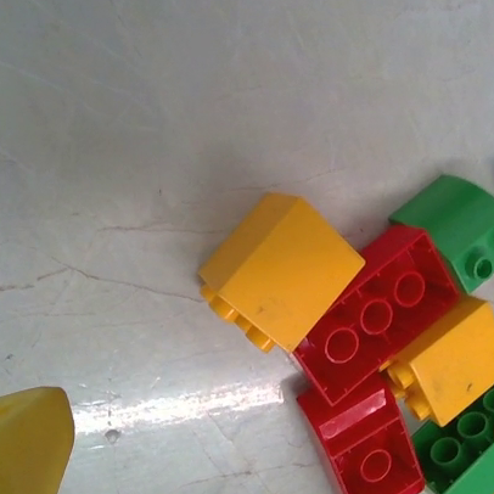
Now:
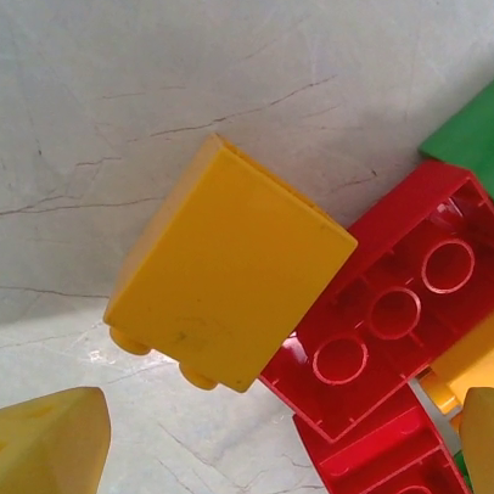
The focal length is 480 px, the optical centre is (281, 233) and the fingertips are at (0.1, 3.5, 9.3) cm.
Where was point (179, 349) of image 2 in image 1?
[258, 318]
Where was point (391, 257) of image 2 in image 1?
[376, 278]
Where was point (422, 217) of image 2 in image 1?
[397, 254]
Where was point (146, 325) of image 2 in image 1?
[243, 299]
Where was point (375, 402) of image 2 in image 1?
[361, 378]
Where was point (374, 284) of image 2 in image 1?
[364, 296]
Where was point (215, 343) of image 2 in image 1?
[279, 317]
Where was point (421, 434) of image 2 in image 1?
[385, 408]
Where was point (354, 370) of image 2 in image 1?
[350, 353]
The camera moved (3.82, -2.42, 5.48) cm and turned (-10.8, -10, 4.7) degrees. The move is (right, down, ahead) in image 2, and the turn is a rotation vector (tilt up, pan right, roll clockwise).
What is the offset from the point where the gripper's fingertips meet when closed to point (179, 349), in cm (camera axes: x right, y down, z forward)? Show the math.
Match in image 1: (258, 318)
Lens distortion: small
Without the rotation = (258, 318) rotated by (10.8, 10, -4.7) degrees = (345, 225)
Disparity in x = 345 − 179 = 166 px
Pixels from centre = 345 − 281 = 64 px
Depth = (focal length × move right − pixels from centre × move ahead) ÷ disparity = (480 × 3.82 − 64 × 5.48) ÷ 166 = (1833.6 − 350.72) ÷ 166 = 1482.88 ÷ 166 = 8.9 cm
Right of the camera = (x − centre x) × depth ÷ focal length = (179 − 281) × 8.9 ÷ 480 = -1.9 cm
Down from the camera = (y − centre y) × depth ÷ focal length = (349 − 233) × 8.9 ÷ 480 = 2.2 cm
Offset = (right, down, depth) − fingertips = (-1.9, 2.2, 8.9) − (0.1, 3.5, 9.3) = (-2.0, -1.3, -0.4) cm
Would the fingertips close on that exact spot? maybe
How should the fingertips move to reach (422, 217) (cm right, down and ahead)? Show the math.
Match in image 1: (397, 254)
Lens distortion: small
Without the rotation = (397, 254) rotated by (10.8, 10, -4.7) degrees = (490, 147)
Disparity in y = 147 − 217 = -70 px
Pixels from centre = 147 − 233 = -86 px
Depth = (focal length × move down − pixels from centre × move ahead) ÷ disparity = (480 × (-2.42) − (-86) × 5.48) ÷ (-70) = (-1161.6 − (-471.28)) ÷ (-70) = -690.32 ÷ (-70) = 9.9 cm
Right of the camera = (x − centre x) × depth ÷ focal length = (422 − 281) × 9.9 ÷ 480 = 2.9 cm
Down from the camera = (y − centre y) × depth ÷ focal length = (217 − 233) × 9.9 ÷ 480 = -0.3 cm
Offset = (right, down, depth) − fingertips = (2.9, -0.3, 9.9) − (0.1, 3.5, 9.3) = (2.8, -3.8, 0.6) cm
Would the fingertips close on that exact spot? no
